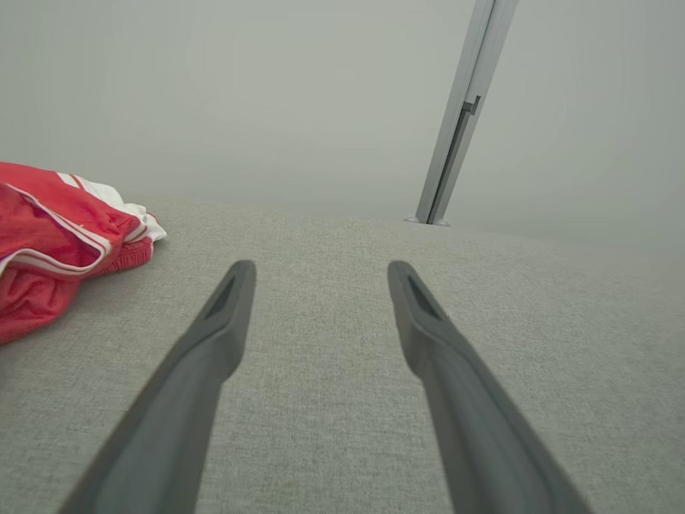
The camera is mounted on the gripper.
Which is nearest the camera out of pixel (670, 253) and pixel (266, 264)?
Pixel (266, 264)
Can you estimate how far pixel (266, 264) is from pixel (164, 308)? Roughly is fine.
10 cm
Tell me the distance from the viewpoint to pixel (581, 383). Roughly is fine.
26 cm
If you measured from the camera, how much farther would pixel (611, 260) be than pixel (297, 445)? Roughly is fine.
25 cm
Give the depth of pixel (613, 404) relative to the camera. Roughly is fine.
25 cm
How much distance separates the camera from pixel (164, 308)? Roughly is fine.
27 cm
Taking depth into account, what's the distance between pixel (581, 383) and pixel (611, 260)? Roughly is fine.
27 cm
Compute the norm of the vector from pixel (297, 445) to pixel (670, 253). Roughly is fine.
102 cm
